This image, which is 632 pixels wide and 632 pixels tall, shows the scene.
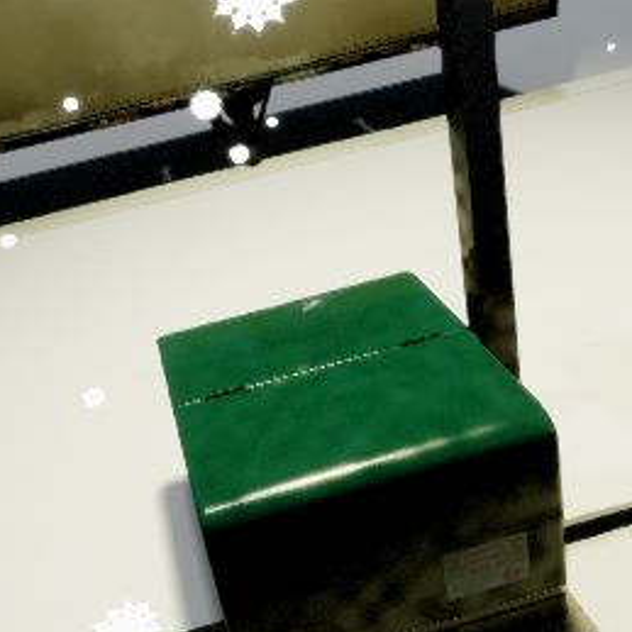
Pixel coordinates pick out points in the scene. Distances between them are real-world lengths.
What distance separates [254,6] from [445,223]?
18.1ft

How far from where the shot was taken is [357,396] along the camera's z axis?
3.42 metres

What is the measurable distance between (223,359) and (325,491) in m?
0.91

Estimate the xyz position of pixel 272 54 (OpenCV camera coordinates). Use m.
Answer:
(-0.43, -2.63, 7.61)

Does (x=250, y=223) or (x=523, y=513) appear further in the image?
(x=250, y=223)

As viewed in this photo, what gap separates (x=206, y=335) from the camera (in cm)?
394

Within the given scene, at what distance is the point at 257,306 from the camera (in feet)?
19.7

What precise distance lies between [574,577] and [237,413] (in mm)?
1739

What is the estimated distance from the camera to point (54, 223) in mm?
7776

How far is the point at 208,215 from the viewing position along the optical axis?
7485 mm

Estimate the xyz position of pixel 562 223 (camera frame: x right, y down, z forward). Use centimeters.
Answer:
(186, -78, 651)

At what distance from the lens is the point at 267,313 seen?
405 cm

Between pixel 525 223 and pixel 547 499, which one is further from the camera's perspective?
pixel 525 223

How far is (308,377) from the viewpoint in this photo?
3584mm

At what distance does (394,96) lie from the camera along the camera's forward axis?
10.6 m

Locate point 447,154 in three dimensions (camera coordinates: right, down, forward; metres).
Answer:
(1.27, -1.63, 7.96)

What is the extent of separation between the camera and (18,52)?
6.80m

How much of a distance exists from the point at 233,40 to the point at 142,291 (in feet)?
9.16

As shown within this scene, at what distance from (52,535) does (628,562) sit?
2763 mm

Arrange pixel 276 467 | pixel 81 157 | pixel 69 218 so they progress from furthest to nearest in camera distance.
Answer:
pixel 81 157 > pixel 69 218 > pixel 276 467

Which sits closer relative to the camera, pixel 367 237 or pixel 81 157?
pixel 367 237

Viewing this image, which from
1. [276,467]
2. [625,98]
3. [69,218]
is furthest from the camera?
[625,98]

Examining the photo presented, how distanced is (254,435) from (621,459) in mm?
2058
